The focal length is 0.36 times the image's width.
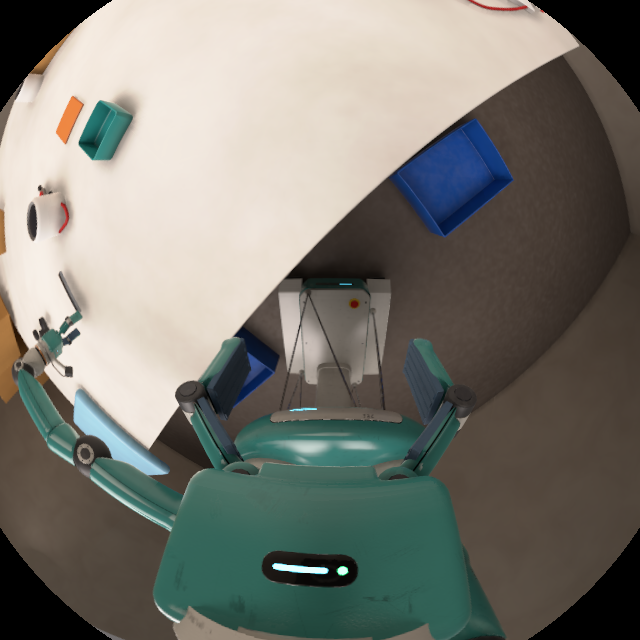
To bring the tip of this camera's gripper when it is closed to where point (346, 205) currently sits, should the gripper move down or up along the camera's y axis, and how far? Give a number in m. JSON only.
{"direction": "up", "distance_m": 0.183}

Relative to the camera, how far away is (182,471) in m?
2.124

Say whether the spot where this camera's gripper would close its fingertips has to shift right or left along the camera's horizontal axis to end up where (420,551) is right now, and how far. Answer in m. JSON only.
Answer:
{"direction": "right", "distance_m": 0.017}

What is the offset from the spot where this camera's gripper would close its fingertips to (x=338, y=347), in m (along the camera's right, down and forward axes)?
(0.081, 0.105, 0.913)

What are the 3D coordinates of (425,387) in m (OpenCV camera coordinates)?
(0.051, 0.033, 0.101)

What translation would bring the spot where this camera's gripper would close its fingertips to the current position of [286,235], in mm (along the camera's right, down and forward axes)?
(-53, -145, 186)

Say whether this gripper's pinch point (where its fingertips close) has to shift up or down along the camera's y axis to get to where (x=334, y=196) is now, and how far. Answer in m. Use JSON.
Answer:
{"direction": "up", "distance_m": 0.194}

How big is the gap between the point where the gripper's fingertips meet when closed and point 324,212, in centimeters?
24.1

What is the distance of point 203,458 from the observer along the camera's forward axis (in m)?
2.218

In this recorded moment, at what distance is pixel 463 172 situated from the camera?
804 mm

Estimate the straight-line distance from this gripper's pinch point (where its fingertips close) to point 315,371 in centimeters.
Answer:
101.6

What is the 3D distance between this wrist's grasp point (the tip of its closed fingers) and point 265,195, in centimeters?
26.9

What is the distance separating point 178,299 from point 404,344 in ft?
3.926

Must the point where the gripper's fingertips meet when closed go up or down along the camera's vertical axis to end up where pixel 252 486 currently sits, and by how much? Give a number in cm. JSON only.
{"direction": "down", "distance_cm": 1.9}

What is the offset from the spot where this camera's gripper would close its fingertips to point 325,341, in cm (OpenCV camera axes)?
(2.1, 7.6, 90.1)

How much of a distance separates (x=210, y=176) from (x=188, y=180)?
4.2 centimetres

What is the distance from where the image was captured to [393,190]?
0.900 meters

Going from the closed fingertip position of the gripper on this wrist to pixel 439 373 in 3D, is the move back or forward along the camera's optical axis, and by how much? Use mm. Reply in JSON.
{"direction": "back", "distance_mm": 38}

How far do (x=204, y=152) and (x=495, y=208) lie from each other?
1.308m

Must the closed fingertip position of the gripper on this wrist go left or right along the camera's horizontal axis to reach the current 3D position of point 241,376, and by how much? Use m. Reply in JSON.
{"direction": "left", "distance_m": 0.049}
